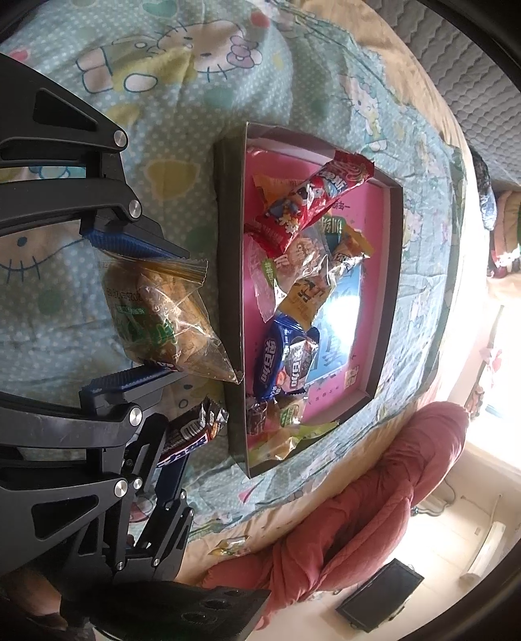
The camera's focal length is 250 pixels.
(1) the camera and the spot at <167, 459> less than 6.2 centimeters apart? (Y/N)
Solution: N.
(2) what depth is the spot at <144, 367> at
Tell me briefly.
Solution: Around 9.8 centimeters.
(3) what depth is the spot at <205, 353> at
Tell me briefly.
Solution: About 10.4 centimeters from the camera.
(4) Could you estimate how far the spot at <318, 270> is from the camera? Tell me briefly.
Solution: The spot at <318, 270> sits about 16.8 centimeters away.
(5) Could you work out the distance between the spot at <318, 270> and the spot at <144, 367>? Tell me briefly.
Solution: 12.9 centimeters
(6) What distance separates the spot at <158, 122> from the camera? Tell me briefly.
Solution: Close to 10.8 centimeters.
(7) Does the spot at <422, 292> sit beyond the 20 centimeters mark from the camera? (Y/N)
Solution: Y.
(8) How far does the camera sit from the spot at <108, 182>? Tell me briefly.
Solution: I'd estimate 6.0 centimeters.
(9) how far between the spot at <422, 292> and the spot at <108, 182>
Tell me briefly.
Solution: Straight line: 49.1 centimeters.
